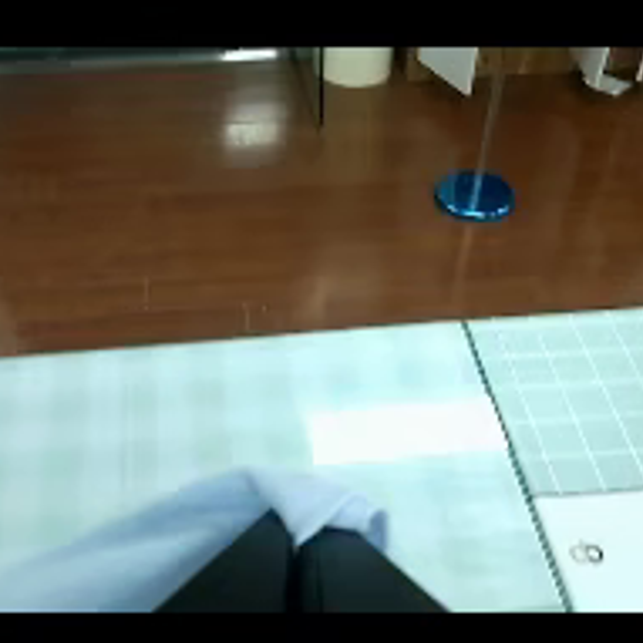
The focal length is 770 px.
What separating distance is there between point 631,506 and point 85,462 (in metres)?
0.563

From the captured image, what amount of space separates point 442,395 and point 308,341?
0.174 metres

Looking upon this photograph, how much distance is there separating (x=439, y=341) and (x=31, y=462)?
489 millimetres

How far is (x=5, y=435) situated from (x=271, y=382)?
296 millimetres

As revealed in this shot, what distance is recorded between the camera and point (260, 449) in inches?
32.14

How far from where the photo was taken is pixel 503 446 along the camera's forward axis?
837mm

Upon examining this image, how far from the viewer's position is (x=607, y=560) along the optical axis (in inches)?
29.22

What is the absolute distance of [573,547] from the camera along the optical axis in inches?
29.56

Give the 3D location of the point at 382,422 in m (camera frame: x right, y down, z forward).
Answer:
(0.067, 0.112, 0.852)

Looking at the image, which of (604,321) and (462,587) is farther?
(604,321)

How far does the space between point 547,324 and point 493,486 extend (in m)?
0.273

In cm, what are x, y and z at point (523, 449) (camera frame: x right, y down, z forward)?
(21.8, 13.9, 83.7)

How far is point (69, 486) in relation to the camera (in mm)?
770

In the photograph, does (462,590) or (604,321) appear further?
(604,321)

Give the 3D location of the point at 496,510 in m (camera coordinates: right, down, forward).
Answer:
(0.177, 0.191, 0.776)

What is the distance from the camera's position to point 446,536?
750 millimetres

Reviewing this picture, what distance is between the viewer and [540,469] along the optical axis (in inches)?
32.24

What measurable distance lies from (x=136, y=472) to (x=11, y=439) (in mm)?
144

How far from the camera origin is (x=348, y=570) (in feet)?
0.478

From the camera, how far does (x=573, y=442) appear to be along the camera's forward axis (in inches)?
33.40

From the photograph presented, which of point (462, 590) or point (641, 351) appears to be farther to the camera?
point (641, 351)
